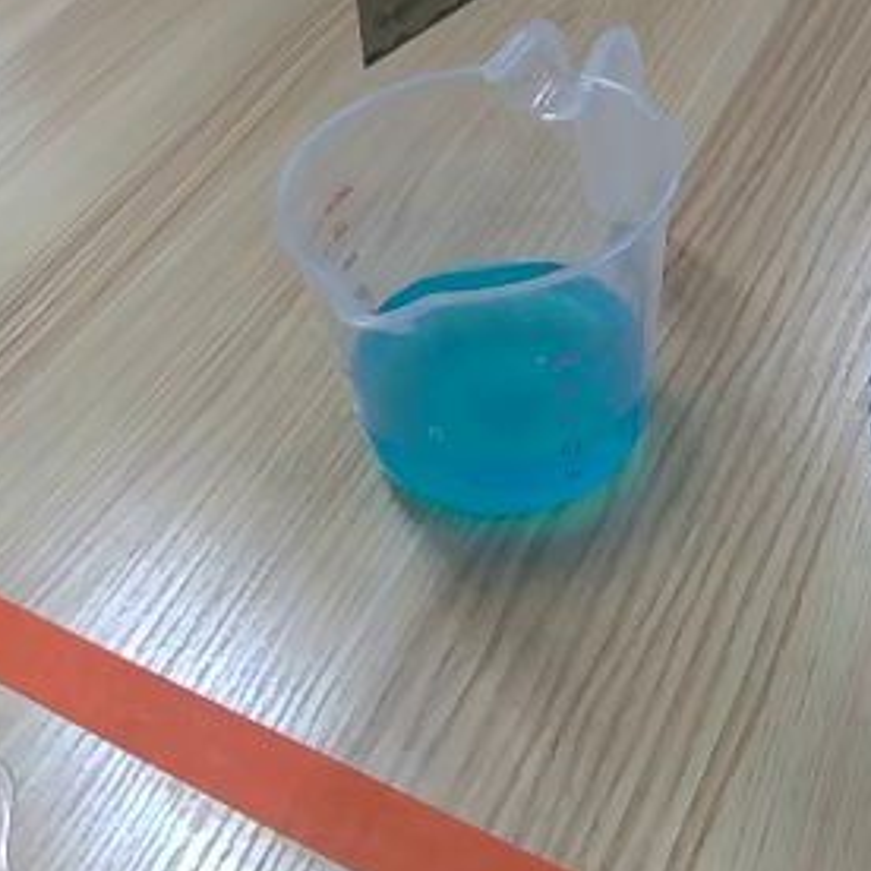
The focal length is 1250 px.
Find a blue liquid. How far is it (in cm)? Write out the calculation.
Position in the image: (500, 405)
Edges: (372, 435), (640, 376)
Size in the image = √((640 − 372)² + (435 − 376)²) = 274 px
True size ≈ 6.6 cm
Distance from the camera = focal length × true size ÷ size in the image = 1250 × 6.6 ÷ 274 = 30.1 cm
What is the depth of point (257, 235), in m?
0.433
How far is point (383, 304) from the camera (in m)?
0.347
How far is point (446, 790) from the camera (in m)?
0.265
